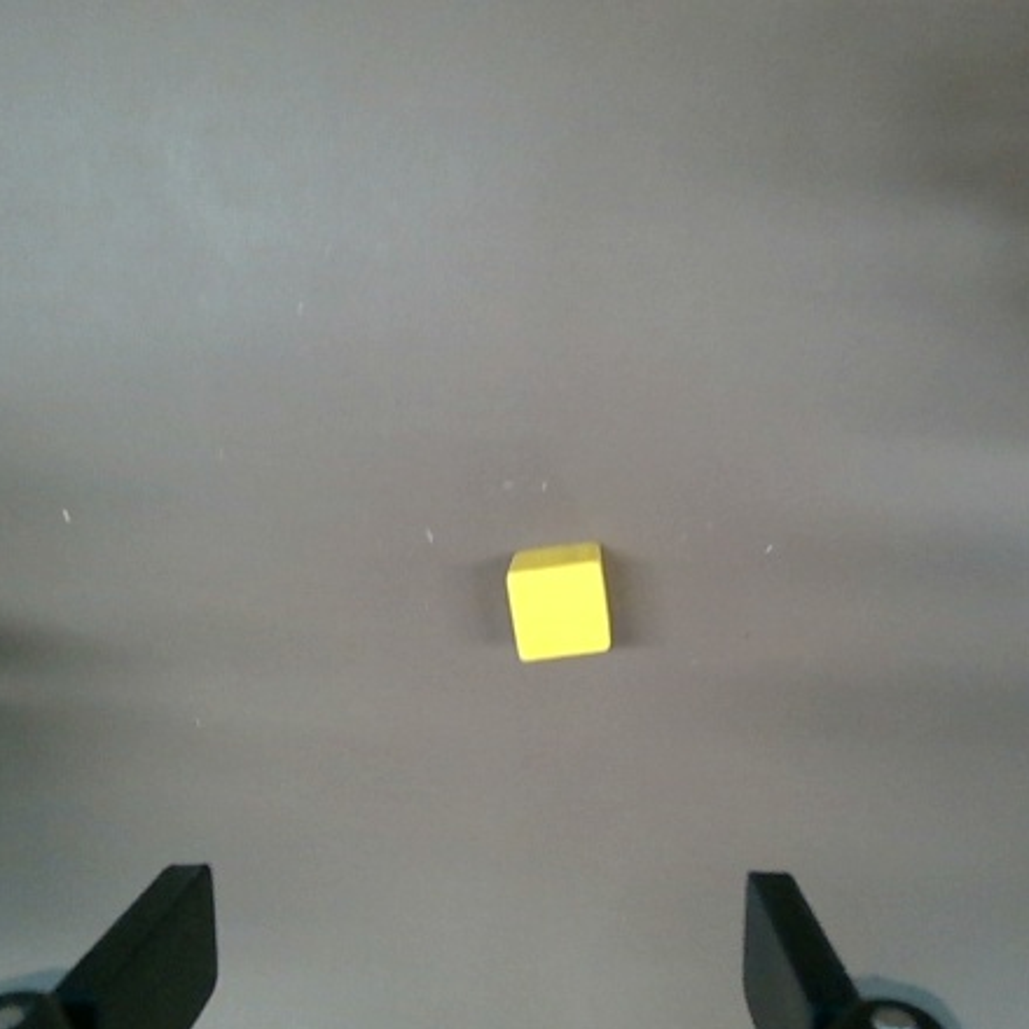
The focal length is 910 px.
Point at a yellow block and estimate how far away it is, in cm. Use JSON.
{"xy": [555, 585], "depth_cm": 47.4}
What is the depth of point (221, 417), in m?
0.517
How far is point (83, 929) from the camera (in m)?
0.614
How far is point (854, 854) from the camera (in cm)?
55.3
